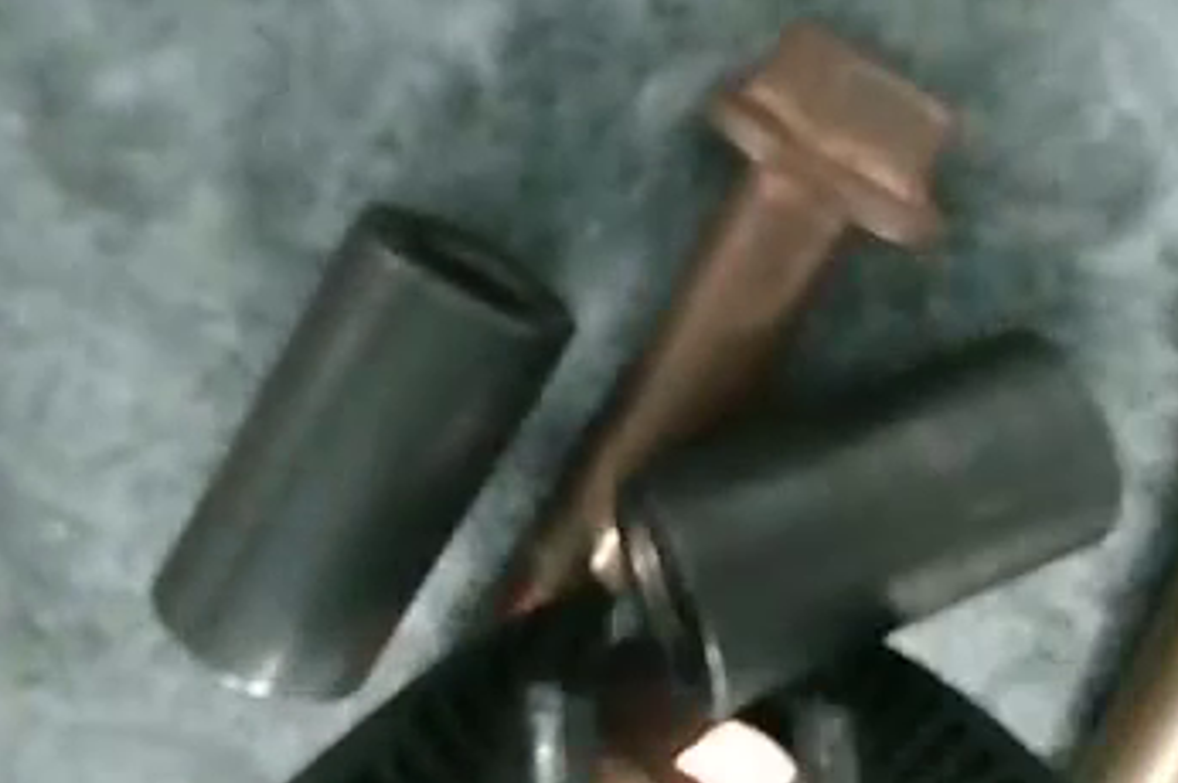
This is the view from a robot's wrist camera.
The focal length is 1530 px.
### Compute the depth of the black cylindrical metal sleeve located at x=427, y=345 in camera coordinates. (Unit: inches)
4.6

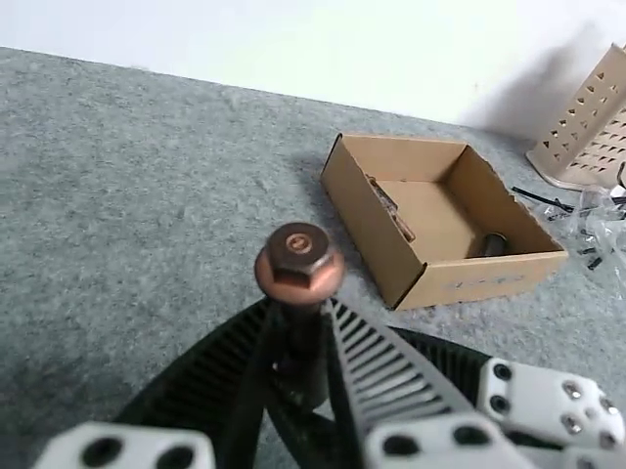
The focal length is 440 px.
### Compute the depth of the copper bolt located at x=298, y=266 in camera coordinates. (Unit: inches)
4.0

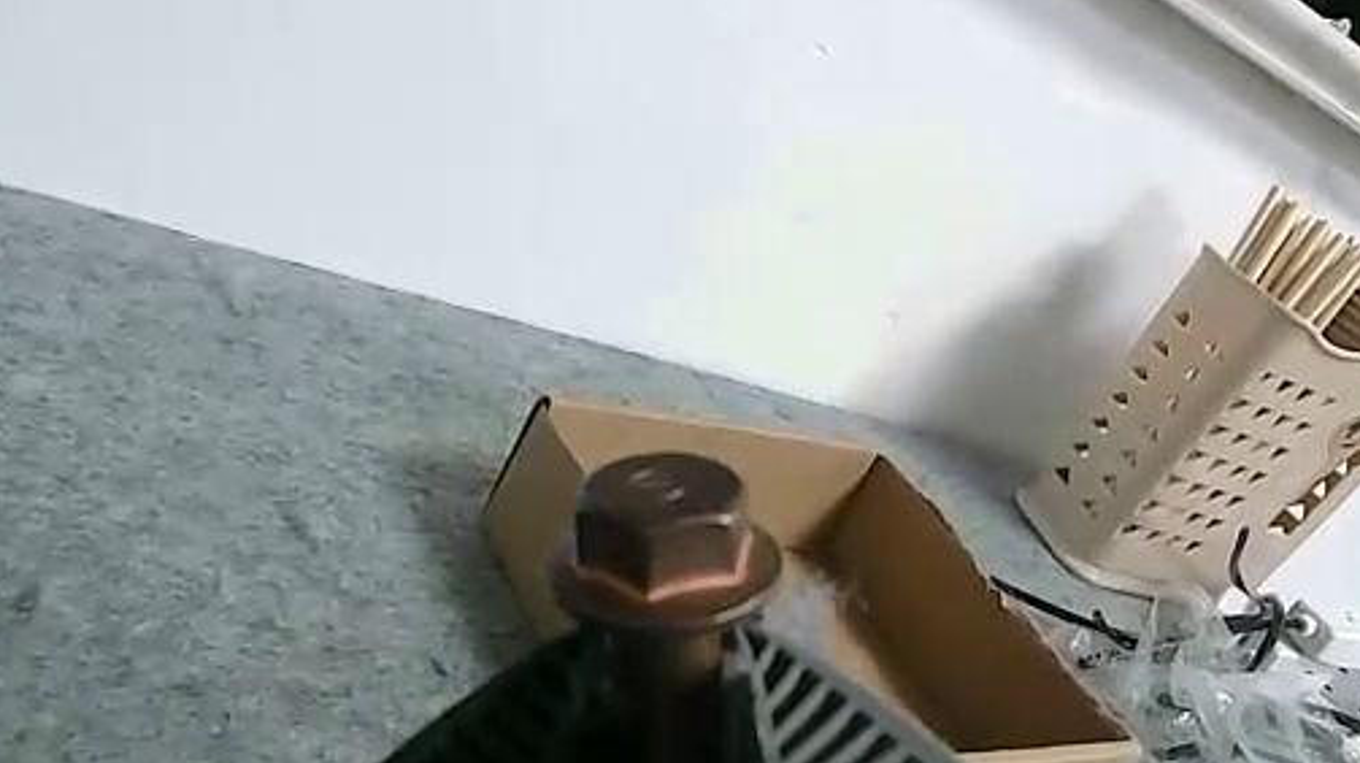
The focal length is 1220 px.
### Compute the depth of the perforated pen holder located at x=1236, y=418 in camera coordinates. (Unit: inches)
22.0

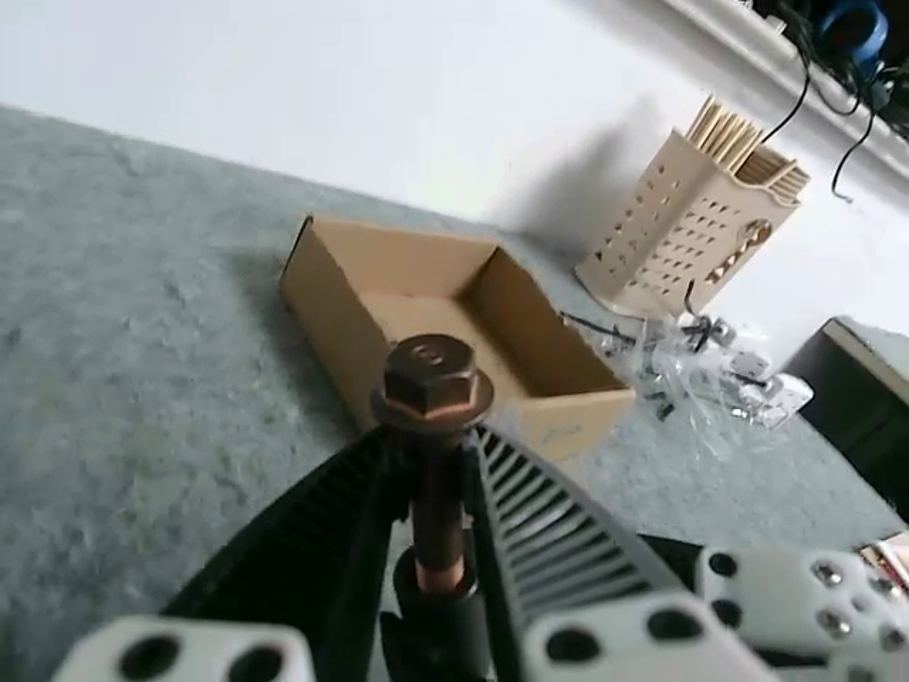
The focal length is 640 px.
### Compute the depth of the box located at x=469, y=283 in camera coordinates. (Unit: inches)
18.4

